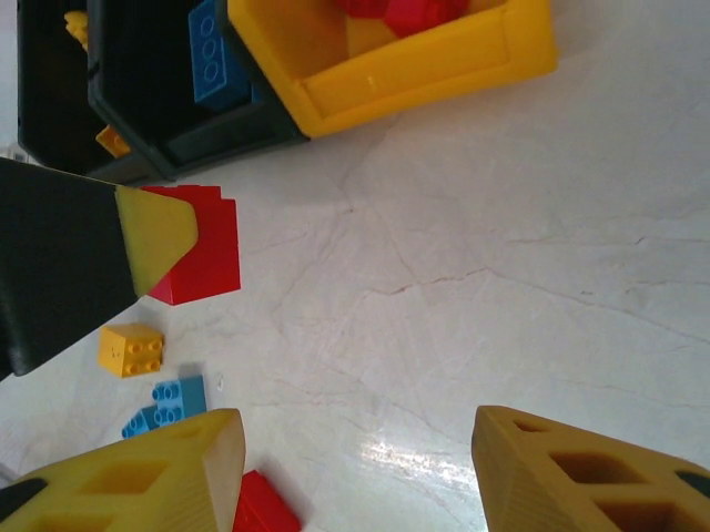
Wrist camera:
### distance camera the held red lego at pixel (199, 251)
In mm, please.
165

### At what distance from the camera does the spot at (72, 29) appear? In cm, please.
32.5

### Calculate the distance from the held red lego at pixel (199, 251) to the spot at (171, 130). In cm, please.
15.6

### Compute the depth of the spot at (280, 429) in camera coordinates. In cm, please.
27.3

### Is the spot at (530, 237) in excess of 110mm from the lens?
yes

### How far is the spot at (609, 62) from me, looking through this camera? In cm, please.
17.4

